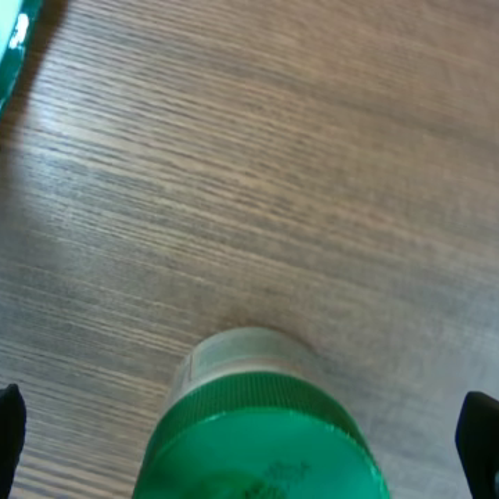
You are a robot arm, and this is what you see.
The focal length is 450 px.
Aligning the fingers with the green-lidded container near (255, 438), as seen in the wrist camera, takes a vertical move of 0.5 inches down.
